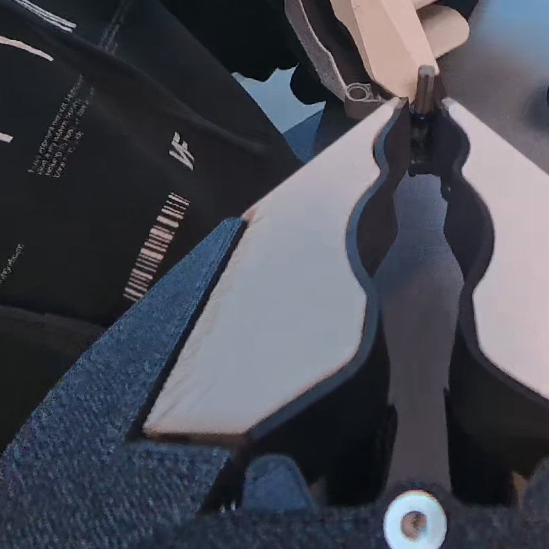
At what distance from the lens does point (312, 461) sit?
3.04 inches

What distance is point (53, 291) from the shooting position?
0.818ft

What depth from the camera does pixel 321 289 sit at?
0.277 ft

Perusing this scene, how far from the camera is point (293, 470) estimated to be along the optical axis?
0.216 ft

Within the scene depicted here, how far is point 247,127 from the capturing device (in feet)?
1.102

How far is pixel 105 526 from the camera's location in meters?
0.067
